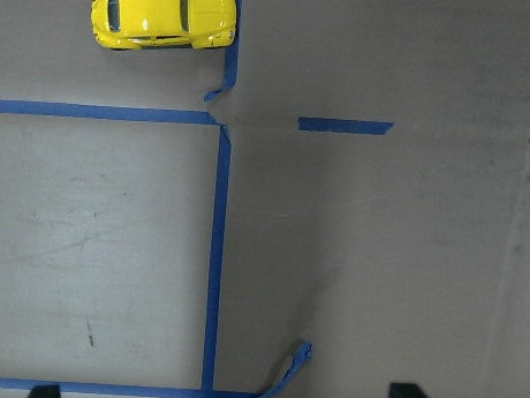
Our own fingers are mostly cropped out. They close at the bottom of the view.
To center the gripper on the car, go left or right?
left
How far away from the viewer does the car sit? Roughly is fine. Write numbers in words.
three hundred seventy-four millimetres
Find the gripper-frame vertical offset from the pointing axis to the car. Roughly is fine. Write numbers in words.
one hundred sixty-one millimetres up
